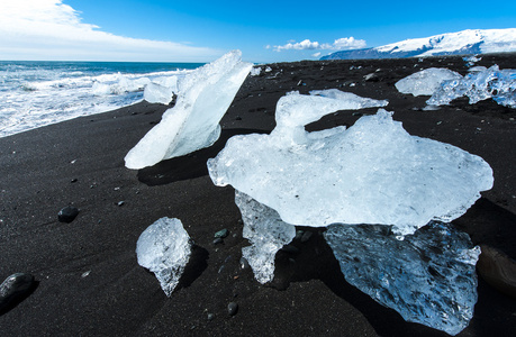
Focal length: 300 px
### Estimate depth: the ice chunk at (350, 171). I need it in centimetres. Reply in plain English.
Roughly 84.1 centimeters.

